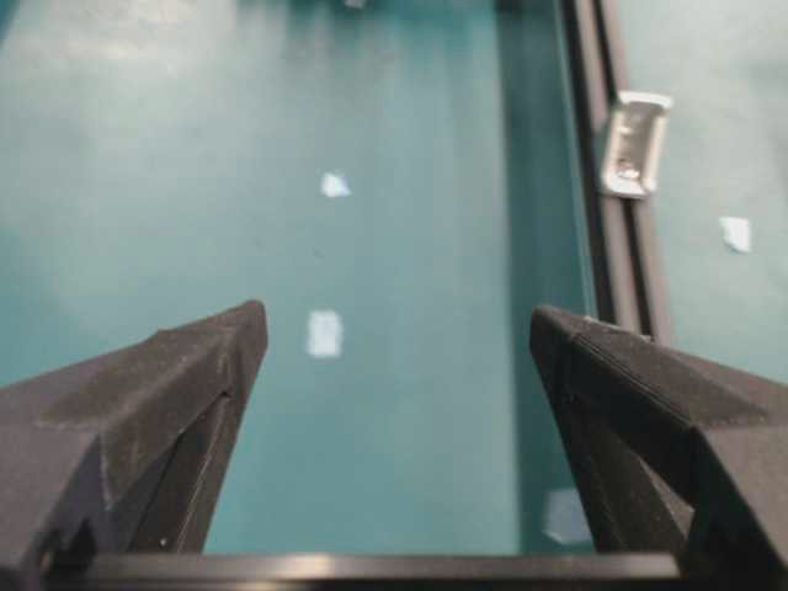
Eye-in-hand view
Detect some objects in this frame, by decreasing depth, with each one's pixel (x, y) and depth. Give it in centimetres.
white paper scrap: [736, 237], 34.2 cm
white paper scrap: [334, 185], 33.1 cm
silver metal latch: [638, 121], 29.7 cm
white paper scrap: [325, 328], 29.5 cm
white paper scrap: [565, 522], 26.7 cm

